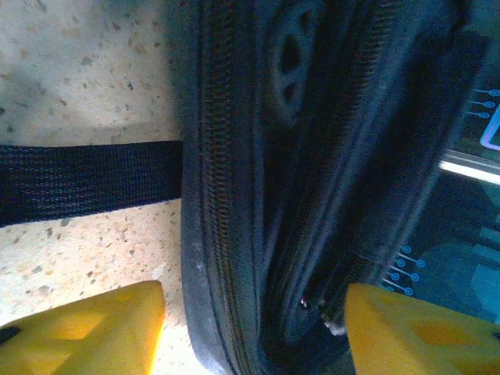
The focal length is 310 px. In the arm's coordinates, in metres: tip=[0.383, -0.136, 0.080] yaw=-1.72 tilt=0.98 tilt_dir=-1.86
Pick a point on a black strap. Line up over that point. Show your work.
Black strap: at (48, 183)
Spot straight below the gripper: (244, 293)
Error right in the image ≈ -0.019 m
Error up in the image ≈ 0.028 m
Image right, in the arm's axes = (cos(yaw), sin(yaw)) = (cos(-1.72), sin(-1.72)) = (-0.149, -0.989)
Image up, in the arm's axes = (-sin(yaw), cos(yaw)) = (0.989, -0.149)
Move = error right * image right + error up * image up = -0.019 * (-0.149, -0.989) + 0.028 * (0.989, -0.149) = (0.031, 0.015) m
Target = tip + move = (0.383, -0.136) + (0.031, 0.015) = (0.414, -0.121) m
Distance to move = sqrt(0.031^2 + 0.015^2) = 0.034 m
Lined up already (within 0.02 m)? 0.034 >= 0.02, so no
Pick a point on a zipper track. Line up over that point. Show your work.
Zipper track: at (217, 58)
Spot straight below the gripper: (244, 293)
Error right in the image ≈ 0.004 m
Error up in the image ≈ 0.067 m
Image right, in the arm's axes = (cos(yaw), sin(yaw)) = (cos(-1.72), sin(-1.72)) = (-0.149, -0.989)
Image up, in the arm's axes = (-sin(yaw), cos(yaw)) = (0.989, -0.149)
Move = error right * image right + error up * image up = 0.004 * (-0.149, -0.989) + 0.067 * (0.989, -0.149) = (0.066, -0.014) m
Target = tip + move = (0.383, -0.136) + (0.066, -0.014) = (0.449, -0.150) m
Distance to move = sqrt(0.066^2 + (-0.014)^2) = 0.067 m
Lined up already (within 0.02 m)? 0.067 >= 0.02, so no
